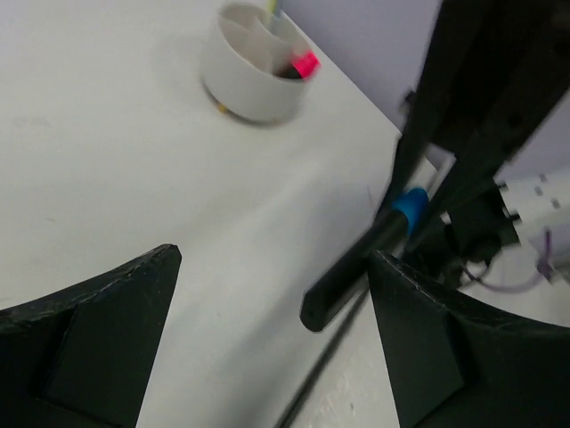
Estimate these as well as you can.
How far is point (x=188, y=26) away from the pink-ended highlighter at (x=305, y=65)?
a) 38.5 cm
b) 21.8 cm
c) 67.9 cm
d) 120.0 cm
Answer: b
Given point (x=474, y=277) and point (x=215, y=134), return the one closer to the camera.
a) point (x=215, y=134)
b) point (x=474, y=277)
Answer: a
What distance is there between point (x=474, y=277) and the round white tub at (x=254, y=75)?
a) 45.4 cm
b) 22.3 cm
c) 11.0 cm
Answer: a
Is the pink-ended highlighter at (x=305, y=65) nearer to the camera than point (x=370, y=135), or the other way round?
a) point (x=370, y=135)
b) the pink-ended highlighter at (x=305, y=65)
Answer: b
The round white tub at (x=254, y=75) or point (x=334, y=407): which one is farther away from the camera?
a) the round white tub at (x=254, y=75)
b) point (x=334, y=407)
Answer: a
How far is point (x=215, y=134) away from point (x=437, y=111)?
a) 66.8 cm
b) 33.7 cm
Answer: b
